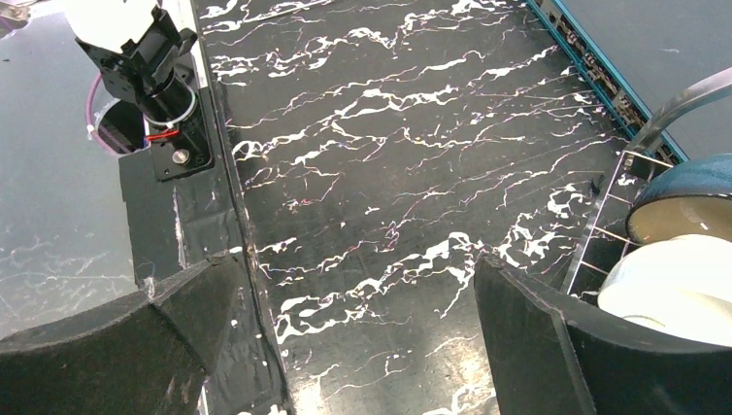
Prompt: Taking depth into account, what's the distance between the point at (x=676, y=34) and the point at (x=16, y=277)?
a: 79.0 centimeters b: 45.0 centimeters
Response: a

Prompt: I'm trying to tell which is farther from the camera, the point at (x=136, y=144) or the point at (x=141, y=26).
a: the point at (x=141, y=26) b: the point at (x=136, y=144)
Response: b

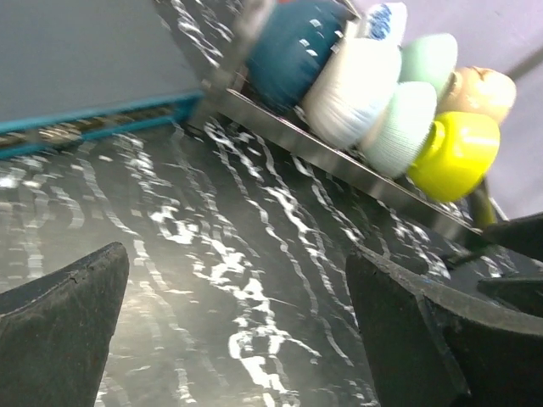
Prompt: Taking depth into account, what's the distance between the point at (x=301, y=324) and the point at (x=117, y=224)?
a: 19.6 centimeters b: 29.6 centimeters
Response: a

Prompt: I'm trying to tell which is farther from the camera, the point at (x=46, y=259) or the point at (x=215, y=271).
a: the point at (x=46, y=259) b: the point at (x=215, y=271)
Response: b

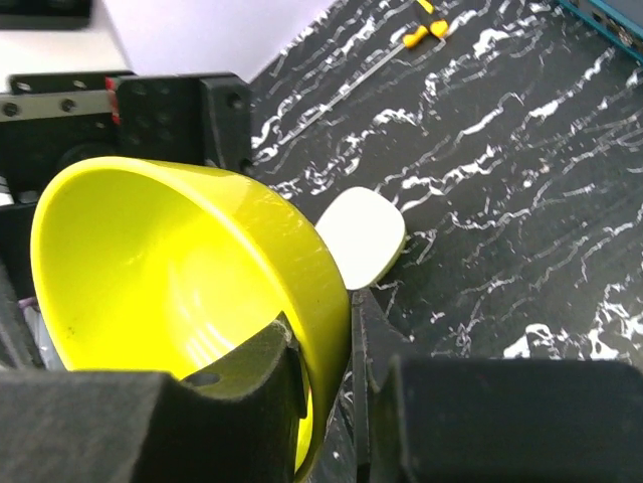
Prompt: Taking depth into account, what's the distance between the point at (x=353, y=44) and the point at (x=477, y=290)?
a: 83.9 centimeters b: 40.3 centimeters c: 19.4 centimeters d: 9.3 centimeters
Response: b

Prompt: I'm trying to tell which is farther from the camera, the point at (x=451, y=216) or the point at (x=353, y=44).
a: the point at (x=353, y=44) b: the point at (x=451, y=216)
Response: a

